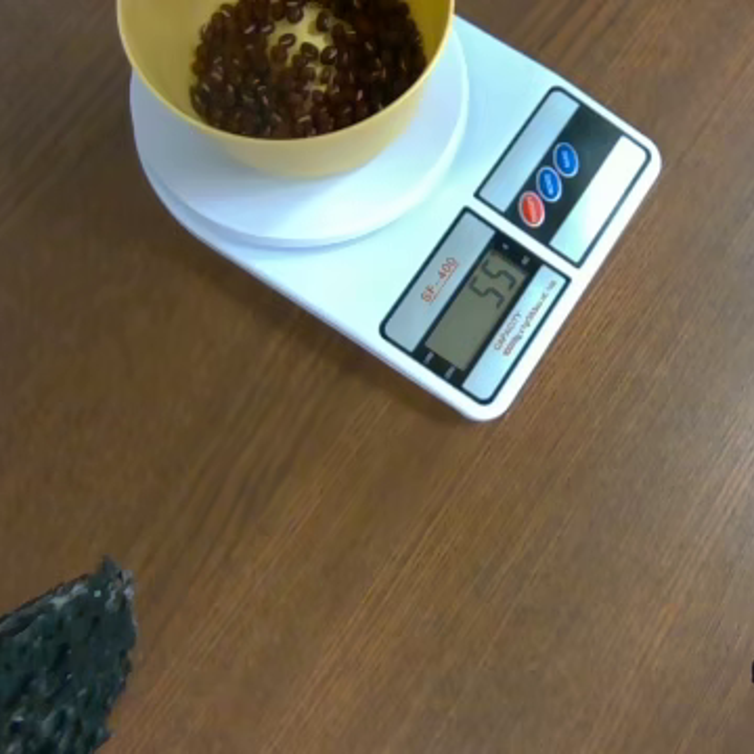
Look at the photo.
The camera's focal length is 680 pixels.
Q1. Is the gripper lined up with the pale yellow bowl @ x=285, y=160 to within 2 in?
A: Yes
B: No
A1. B

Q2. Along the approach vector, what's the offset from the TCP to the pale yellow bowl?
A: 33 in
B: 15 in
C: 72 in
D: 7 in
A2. D

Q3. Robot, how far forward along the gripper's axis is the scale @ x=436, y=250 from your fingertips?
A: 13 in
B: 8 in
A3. B

